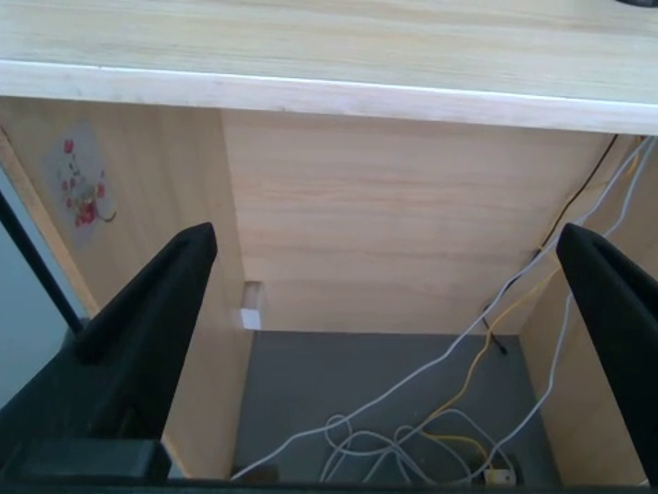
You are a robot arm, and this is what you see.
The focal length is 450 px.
How far off is pixel (372,255) from whoever took this picture? A rough figure will do. Use a full sentence.
The distance from the camera to pixel (372,255) is 104 cm.

In the actual world, pixel (487,22) is how far from pixel (372,255)? A rough figure will do. Use a full sentence.
The estimated distance from pixel (372,255) to pixel (487,22) is 75 cm.

Looking at this photo, what's the depth of pixel (487,22)? A rough figure will do. Use a full sentence.
Measured from the camera, pixel (487,22) is 30 cm away.

How far off is pixel (351,390) from whoever took this picture? A rough figure will do. Use a full sentence.
The distance between the lens and pixel (351,390) is 115 cm.

What's the as-the-crow-flies distance from pixel (354,260) to pixel (261,284)? A rough figure will do. Use a full sentence.
The vector from pixel (354,260) to pixel (261,284) has a length of 23 cm.

Between pixel (351,390) and pixel (543,37), what's the distance? A rough figure will do. Use a full sentence.
Taking depth into account, pixel (351,390) and pixel (543,37) are 100 cm apart.

Give the depth of pixel (98,299) relative to the camera. A rough figure will do. Use a full sentence.
Pixel (98,299) has a depth from the camera of 38 cm.

What's the depth to pixel (354,260)? A rough figure will do. Use a full sentence.
Pixel (354,260) has a depth from the camera of 104 cm.

